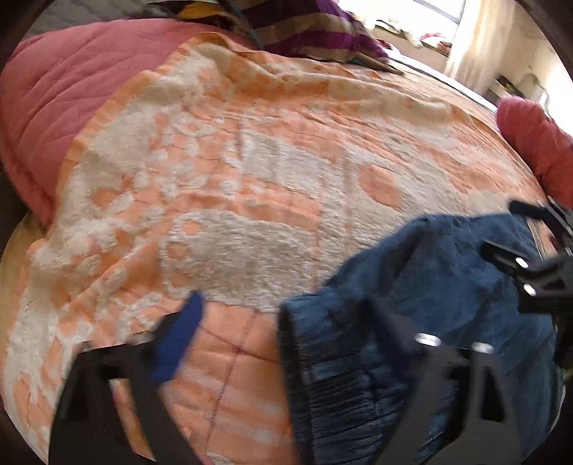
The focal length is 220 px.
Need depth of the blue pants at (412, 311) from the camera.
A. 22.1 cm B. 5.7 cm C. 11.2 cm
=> C. 11.2 cm
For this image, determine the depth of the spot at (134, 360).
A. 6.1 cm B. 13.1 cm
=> A. 6.1 cm
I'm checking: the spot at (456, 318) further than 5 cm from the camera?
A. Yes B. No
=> A. Yes
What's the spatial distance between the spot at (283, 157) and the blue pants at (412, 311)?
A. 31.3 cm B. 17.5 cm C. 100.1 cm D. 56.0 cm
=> B. 17.5 cm
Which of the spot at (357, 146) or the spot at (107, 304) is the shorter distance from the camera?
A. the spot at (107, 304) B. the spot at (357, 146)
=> A. the spot at (107, 304)
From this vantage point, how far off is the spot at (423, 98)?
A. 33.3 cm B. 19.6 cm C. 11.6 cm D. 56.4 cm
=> A. 33.3 cm
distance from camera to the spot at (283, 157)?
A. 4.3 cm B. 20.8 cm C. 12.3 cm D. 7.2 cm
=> B. 20.8 cm
